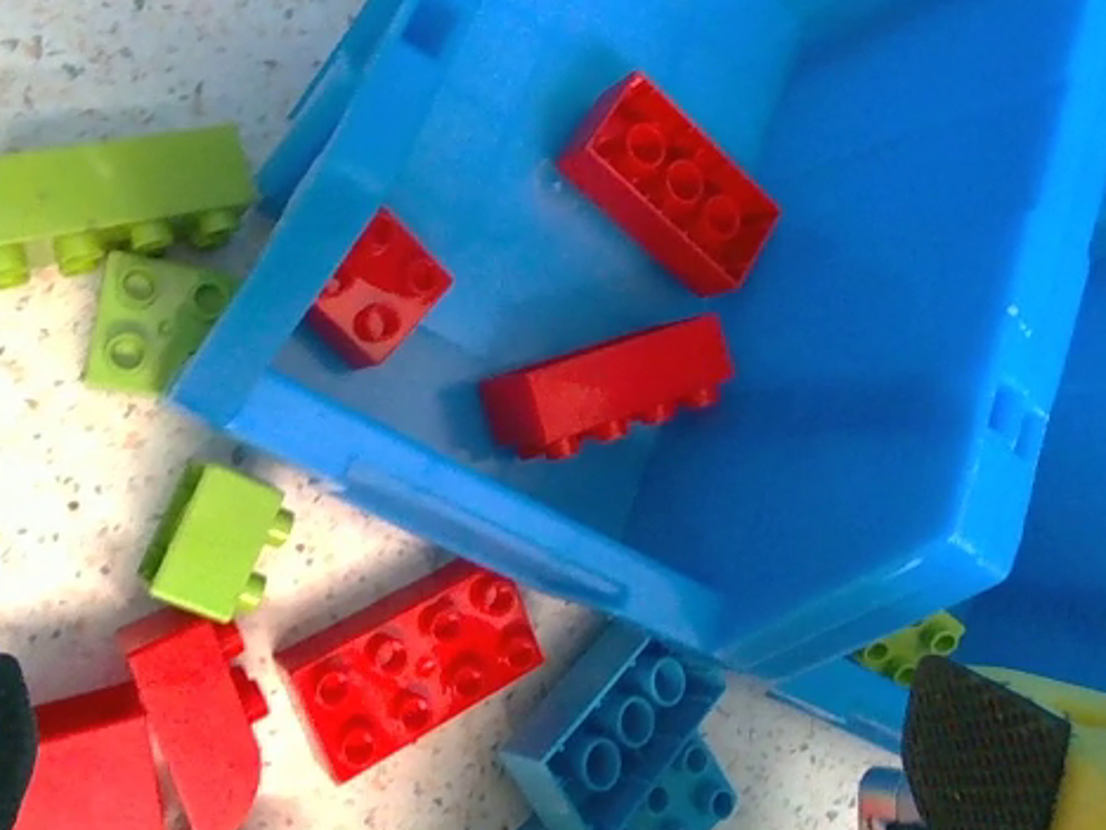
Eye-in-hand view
After the wrist spins the camera half a turn around its viewing axis, where would the blue brick near (589, 753) be relative to the lime brick near (138, 195): left or right?

left

With x counting up from the image's left edge, would assigning the lime brick near (138, 195)'s x to the red lego near (648, 166) by mistake give an x that is too large or too small?

too small

